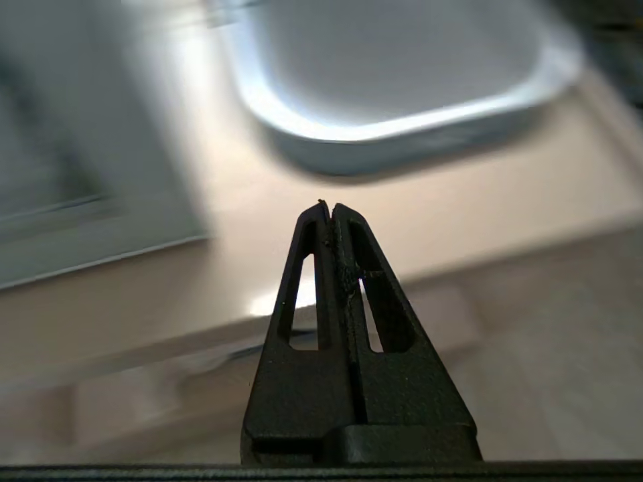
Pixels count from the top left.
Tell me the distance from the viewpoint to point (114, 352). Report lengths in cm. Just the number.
37.2
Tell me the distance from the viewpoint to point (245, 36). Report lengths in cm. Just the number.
52.6
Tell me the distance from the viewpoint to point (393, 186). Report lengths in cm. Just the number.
45.5
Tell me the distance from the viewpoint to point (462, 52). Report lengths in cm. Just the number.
55.2
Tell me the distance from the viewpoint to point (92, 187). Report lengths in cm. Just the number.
32.7
